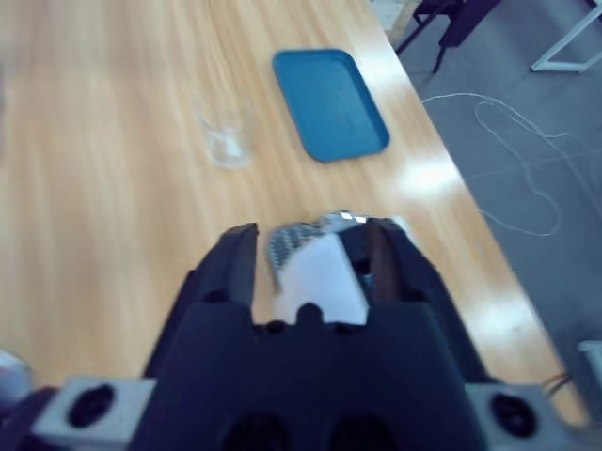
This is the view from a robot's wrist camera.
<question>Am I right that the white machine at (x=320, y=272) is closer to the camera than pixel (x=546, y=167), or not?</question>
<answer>yes</answer>
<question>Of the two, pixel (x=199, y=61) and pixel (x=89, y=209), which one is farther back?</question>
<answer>pixel (x=199, y=61)</answer>
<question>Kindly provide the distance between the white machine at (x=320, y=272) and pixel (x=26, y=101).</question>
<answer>19.6 inches</answer>
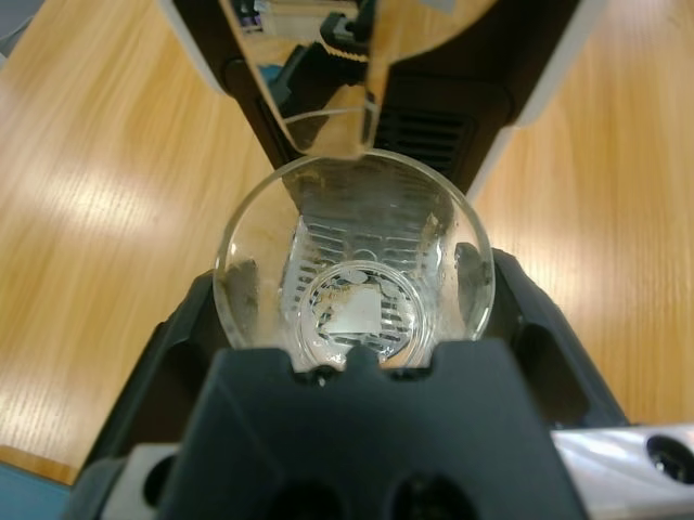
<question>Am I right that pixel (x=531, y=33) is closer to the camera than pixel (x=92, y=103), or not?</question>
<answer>yes</answer>
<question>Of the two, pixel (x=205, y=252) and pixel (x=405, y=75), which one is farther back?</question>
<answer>pixel (x=205, y=252)</answer>
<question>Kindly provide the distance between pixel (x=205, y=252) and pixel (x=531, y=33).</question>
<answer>8.0 inches</answer>
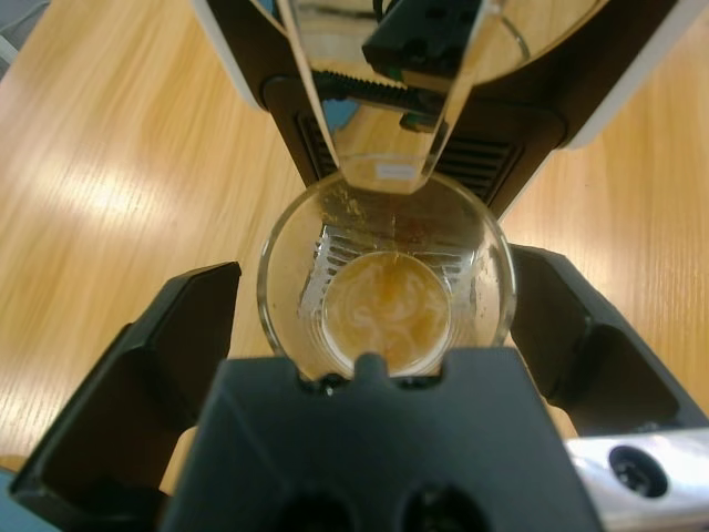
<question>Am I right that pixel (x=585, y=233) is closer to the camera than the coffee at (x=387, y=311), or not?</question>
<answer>no</answer>
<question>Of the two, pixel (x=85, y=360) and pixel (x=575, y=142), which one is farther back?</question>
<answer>pixel (x=85, y=360)</answer>
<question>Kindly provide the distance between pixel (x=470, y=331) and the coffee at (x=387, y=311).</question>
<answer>1.1 inches</answer>
